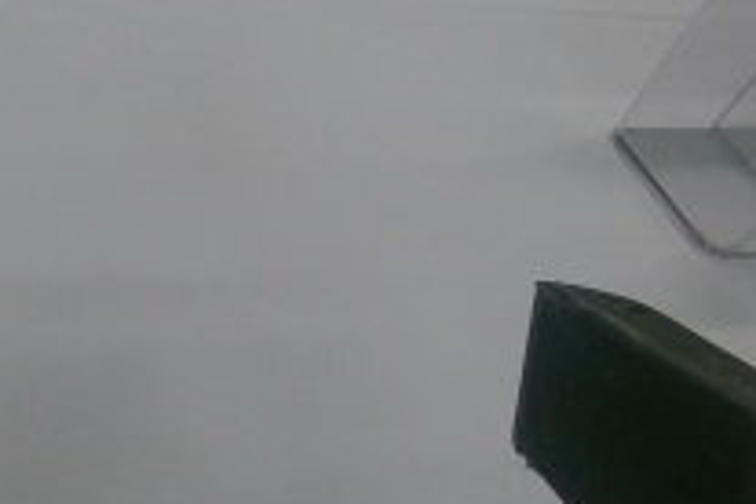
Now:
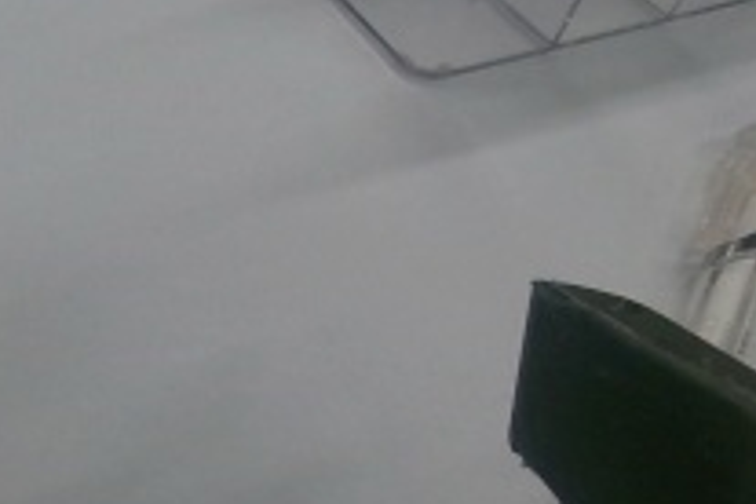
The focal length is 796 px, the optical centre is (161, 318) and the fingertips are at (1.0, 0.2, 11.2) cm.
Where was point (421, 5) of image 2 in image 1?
[719, 192]
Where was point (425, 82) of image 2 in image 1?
[716, 258]
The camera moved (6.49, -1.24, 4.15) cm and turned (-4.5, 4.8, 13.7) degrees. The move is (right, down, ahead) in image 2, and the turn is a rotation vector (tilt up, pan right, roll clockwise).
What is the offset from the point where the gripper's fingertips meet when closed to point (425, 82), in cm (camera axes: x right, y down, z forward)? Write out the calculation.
Same point in image 1: (716, 258)
Lens distortion: small
Without the rotation = (716, 258) rotated by (4.5, -4.8, -13.7) degrees = (594, 82)
Shift in x = 594 − 425 = 169 px
Pixels from centre = 594 − 161 = 433 px
Depth = (focal length × move right − pixels from centre × move ahead) / shift = (796 × 6.49 − 433 × 4.15) / 169 = (5166.04 − 1796.95) / 169 = 3369.09 / 169 = 19.9 cm
Right of the camera = (x − centre x) × depth / focal length = (425 − 161) × 19.9 / 796 = 6.6 cm
Down from the camera = (y − centre y) × depth / focal length = (82 − 318) × 19.9 / 796 = -5.9 cm
From the fingertips = (right, down, depth) − fingertips = (6.6, -5.9, 19.9) − (1.0, 0.2, 11.2) = (5.6, -6.1, 8.7) cm
Between the fingers? no
